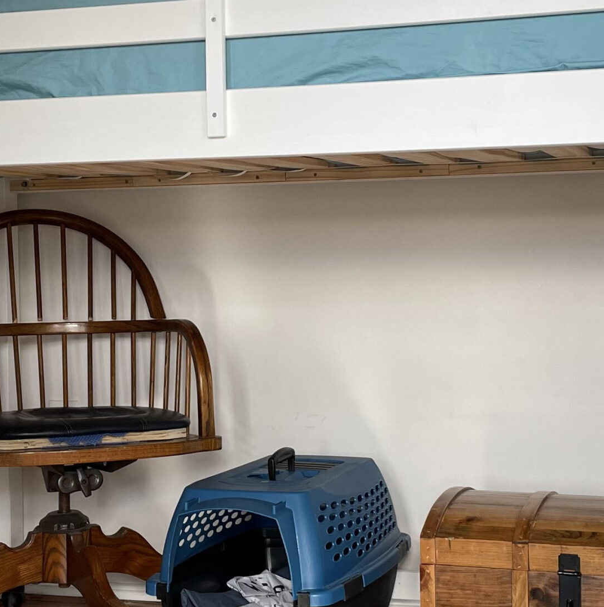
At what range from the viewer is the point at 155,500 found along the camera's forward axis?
2.96m

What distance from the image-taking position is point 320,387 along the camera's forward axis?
282 cm

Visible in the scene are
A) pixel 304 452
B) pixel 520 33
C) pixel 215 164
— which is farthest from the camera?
pixel 304 452

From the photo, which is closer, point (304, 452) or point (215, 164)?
point (215, 164)

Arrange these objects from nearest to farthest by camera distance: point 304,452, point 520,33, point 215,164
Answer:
point 520,33, point 215,164, point 304,452

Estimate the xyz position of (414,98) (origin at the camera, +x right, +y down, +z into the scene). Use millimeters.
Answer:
(165, -302, 1789)

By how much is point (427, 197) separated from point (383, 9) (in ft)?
3.16

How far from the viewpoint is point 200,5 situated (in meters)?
1.86

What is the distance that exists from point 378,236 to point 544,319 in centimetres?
41

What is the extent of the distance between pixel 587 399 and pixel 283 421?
27.3 inches

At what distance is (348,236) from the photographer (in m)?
2.78

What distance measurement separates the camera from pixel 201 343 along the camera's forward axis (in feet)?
9.01

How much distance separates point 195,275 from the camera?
2907mm

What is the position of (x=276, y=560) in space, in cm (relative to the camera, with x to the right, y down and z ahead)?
(-5, 56, 272)

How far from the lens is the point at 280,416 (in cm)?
285

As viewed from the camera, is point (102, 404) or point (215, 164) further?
point (102, 404)

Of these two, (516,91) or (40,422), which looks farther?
(40,422)

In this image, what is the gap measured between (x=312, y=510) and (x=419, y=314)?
63 centimetres

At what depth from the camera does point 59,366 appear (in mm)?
3001

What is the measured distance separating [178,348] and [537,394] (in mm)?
840

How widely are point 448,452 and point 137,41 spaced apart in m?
1.25

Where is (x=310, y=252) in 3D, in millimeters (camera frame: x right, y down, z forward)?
(20, -117, 2812)

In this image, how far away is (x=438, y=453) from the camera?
2745 millimetres
